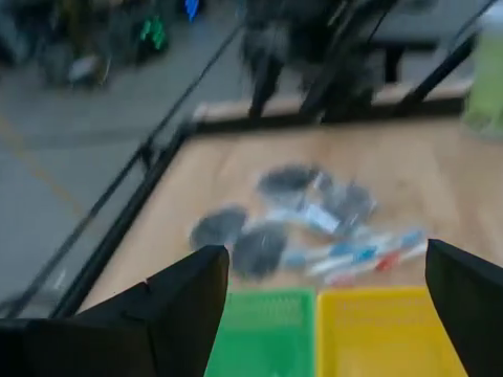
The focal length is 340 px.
**Question:** The green tray @ (264, 344): how do the jaws need to move on all three axes to get there (millimetres)?
**Answer:** left: 44 millimeters / down: 236 millimeters / forward: 204 millimeters

